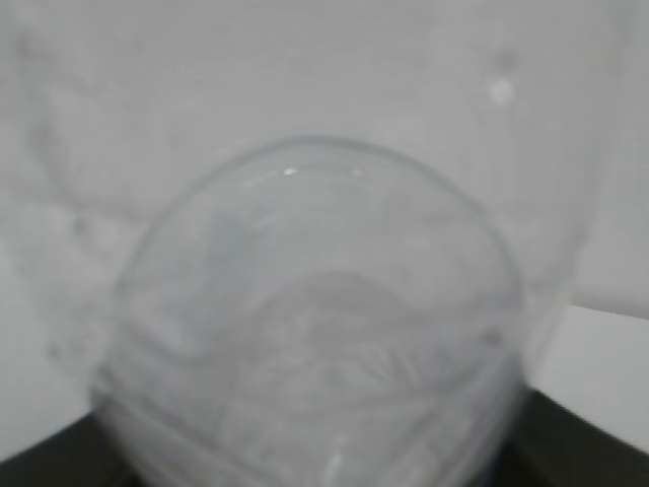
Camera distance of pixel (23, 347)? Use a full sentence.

The range from the camera to pixel (23, 347) is 13.5 inches.

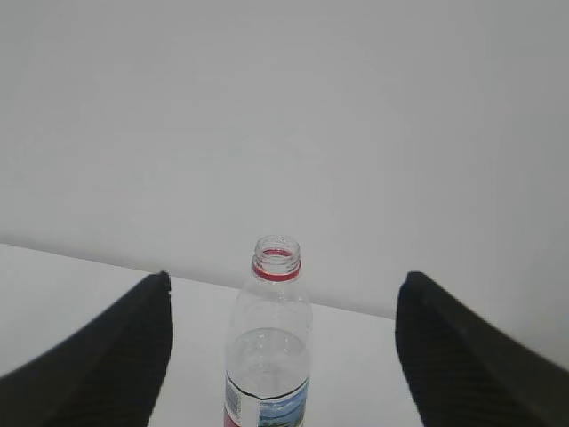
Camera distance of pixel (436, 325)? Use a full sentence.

The range from the camera to pixel (436, 325) is 3.7 inches.

